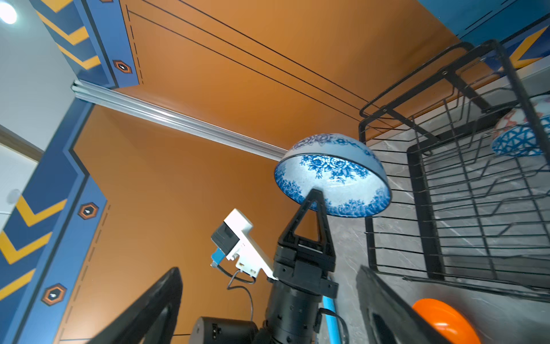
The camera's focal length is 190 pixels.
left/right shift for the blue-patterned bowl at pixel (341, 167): 9.2 cm right
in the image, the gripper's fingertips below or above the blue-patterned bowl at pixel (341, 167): below
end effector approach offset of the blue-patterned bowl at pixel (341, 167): 14.9 cm
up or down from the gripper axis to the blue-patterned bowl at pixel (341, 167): down
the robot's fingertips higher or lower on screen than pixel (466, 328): higher
